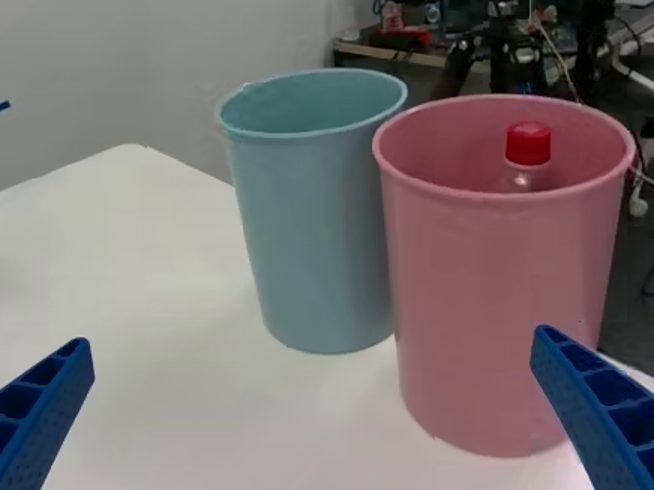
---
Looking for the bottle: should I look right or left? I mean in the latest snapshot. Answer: right
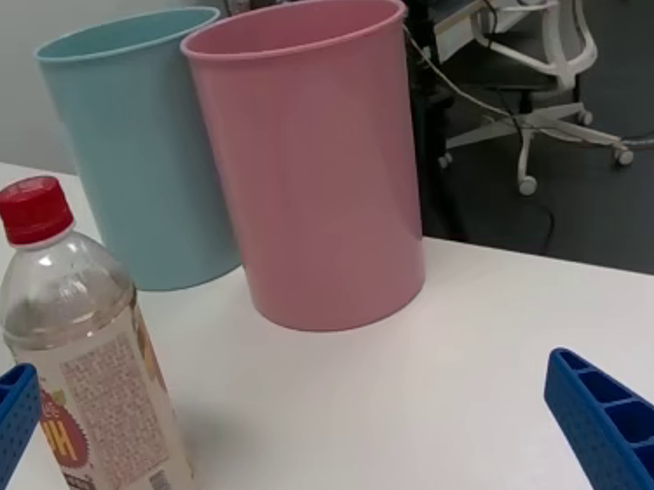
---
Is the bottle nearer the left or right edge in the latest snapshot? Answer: left
